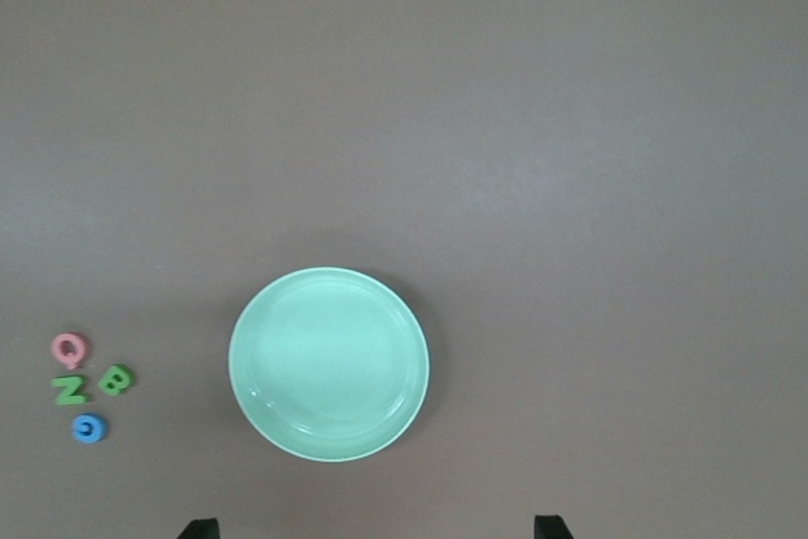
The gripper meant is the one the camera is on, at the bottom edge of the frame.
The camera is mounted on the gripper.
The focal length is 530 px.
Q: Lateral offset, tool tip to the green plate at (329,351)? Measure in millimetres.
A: 71 mm to the left, more or less.
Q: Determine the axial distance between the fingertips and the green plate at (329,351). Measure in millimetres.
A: 384 mm forward.
